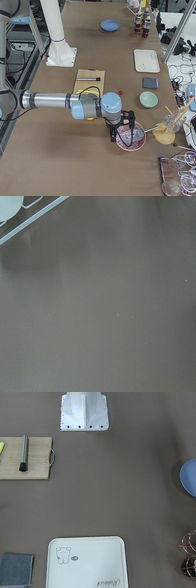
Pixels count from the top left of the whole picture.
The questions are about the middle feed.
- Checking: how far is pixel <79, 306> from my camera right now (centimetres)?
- Maybe 35.7cm.
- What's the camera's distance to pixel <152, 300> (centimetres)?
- That's 34.9cm.
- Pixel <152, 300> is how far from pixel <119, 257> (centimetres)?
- Around 10.0cm.
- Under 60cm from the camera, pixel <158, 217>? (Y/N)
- Y
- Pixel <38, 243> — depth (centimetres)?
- Approximately 37.3cm.
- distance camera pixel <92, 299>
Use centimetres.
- I'd estimate 35.7cm.
